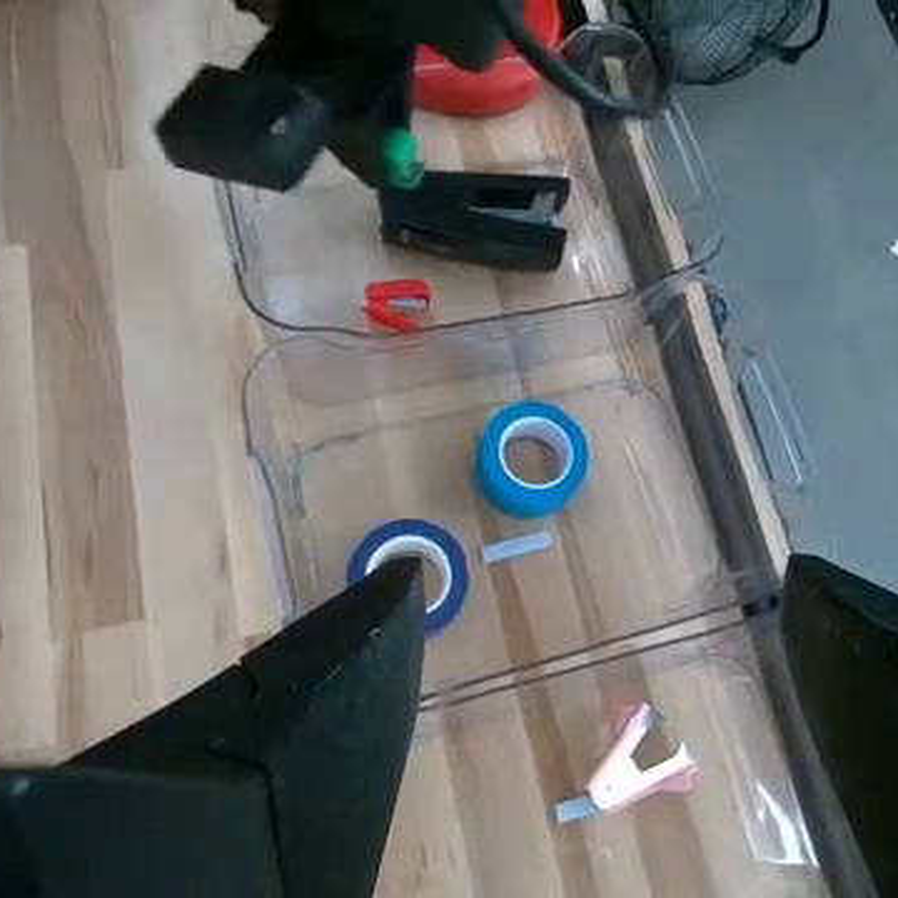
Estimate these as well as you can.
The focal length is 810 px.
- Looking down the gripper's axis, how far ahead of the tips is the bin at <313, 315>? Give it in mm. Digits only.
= 388
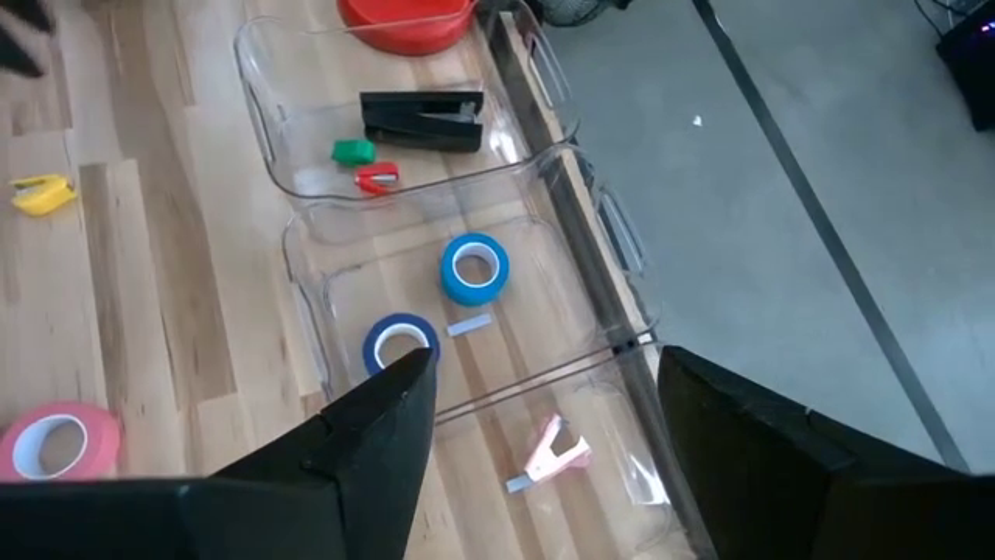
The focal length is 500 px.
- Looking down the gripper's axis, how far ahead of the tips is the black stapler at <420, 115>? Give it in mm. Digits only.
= 415
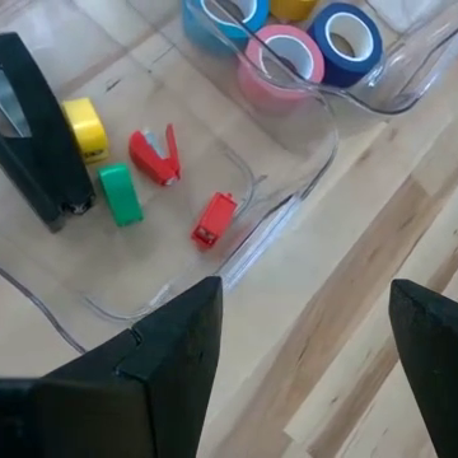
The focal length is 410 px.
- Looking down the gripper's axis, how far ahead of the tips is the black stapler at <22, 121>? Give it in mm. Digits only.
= 155
